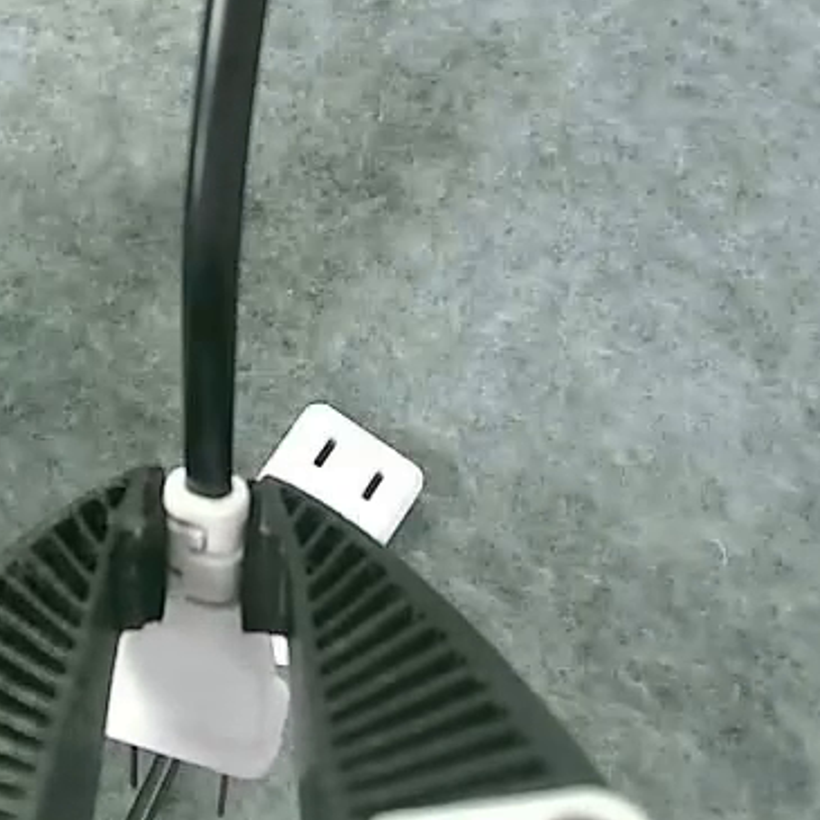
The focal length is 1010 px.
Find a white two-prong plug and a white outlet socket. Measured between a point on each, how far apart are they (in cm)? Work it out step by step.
White two-prong plug: pixel (196, 684), depth ≈ 12.4 cm
White outlet socket: pixel (344, 470), depth ≈ 21.0 cm
Offset in the image plane ≈ 2.9 cm
Depth offset = 21.0 - 12.4 = 8.6 cm
Distance = sqrt(offset in the image plane^2 + depth offset^2) = sqrt(2.9^2 + 8.6^2) = 9.1 cm
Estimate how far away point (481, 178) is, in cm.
24.8
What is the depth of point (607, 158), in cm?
24.9
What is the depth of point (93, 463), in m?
0.23
